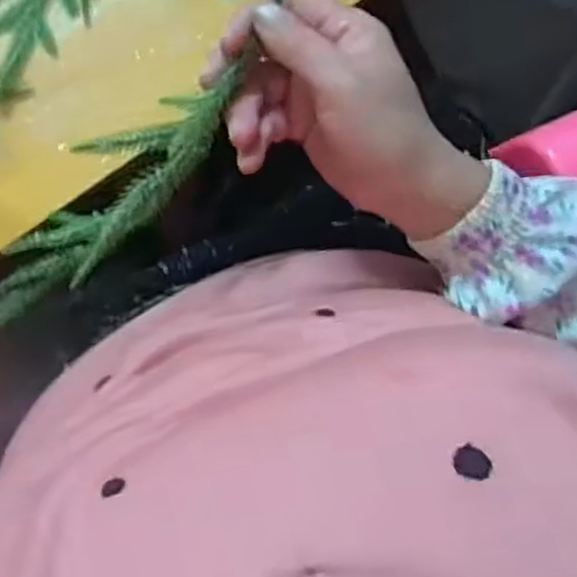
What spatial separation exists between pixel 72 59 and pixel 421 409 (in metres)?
0.28

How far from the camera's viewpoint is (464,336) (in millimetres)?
317

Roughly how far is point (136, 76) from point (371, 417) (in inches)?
9.49

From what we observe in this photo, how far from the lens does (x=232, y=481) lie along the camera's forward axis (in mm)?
285

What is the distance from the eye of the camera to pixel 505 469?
0.857 ft

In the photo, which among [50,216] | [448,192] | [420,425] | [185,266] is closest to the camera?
[420,425]

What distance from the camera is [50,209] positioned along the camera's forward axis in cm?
41.5

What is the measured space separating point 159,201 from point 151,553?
0.603 feet

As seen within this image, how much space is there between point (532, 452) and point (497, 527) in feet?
0.09

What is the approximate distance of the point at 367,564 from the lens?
10.15 inches

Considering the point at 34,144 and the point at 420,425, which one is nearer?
the point at 420,425

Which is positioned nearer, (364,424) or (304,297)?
(364,424)

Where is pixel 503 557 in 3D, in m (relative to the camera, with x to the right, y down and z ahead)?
(0.061, 0.076, 0.247)

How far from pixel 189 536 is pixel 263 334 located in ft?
0.37

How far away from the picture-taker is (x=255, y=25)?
34.9 centimetres

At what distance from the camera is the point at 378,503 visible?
0.27 meters

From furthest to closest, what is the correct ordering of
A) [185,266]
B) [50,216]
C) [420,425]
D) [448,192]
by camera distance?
[185,266] → [50,216] → [448,192] → [420,425]

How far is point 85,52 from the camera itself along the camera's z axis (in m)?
0.42

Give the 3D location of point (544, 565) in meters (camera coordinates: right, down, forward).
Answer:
(0.071, 0.076, 0.243)

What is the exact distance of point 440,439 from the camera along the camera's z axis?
0.27 m

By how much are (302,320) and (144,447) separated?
0.315 feet

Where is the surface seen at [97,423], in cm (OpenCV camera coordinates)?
(-8.0, 5.6, 32.8)

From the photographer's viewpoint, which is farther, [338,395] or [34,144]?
[34,144]
